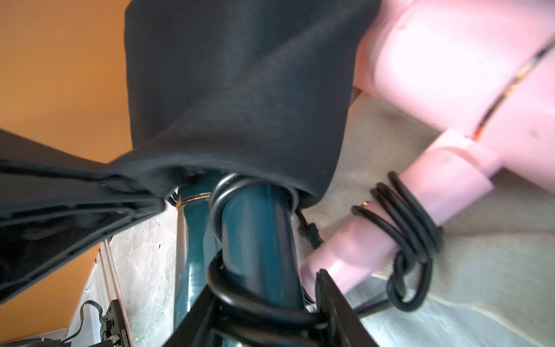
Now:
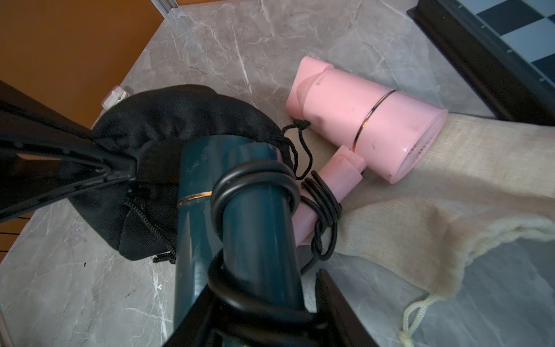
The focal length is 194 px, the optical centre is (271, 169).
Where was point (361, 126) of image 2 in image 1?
[501, 92]
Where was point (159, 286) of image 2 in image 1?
hidden
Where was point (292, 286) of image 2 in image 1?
on the gripper
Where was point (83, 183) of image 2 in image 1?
moved
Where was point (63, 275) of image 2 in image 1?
[147, 252]
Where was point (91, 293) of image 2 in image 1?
[164, 272]
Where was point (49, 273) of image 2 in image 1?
[139, 248]
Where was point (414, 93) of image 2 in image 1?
out of view
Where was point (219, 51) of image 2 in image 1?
hidden
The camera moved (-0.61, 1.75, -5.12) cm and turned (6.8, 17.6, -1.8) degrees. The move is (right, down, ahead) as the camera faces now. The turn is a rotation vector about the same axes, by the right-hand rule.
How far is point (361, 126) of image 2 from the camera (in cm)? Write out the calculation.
Same point in image 1: (501, 92)
Lens distortion: small
With the camera's turn undone = (501, 92) rotated by (-6.8, -17.6, 1.8) degrees = (390, 137)
Disparity in x = 390 - 361 = 29 px
Pixels from centre = 390 - 271 = 119 px
Depth = (focal length * move right - pixels from centre * move ahead) / disparity = (194 * (-0.61) - 119 * (-5.12)) / 29 = (-118.34 - (-609.28)) / 29 = 490.94 / 29 = 16.9 cm
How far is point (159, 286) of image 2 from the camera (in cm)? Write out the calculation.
Same point in image 1: hidden, so can't triangulate
Estimated depth ~ 25.2 cm
